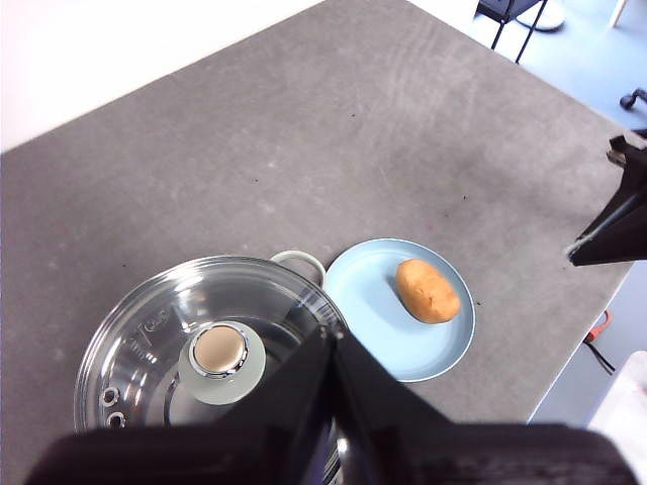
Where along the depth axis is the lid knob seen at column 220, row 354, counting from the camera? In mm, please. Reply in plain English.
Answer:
The lid knob seen at column 220, row 354 lies at roughly 367 mm from the camera.
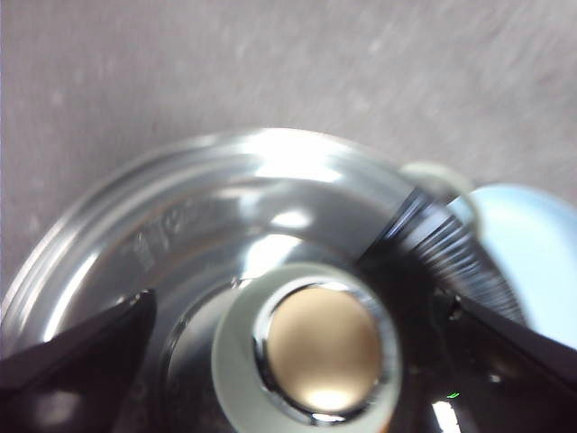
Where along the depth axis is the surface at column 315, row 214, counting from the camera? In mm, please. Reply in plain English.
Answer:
The surface at column 315, row 214 lies at roughly 237 mm from the camera.
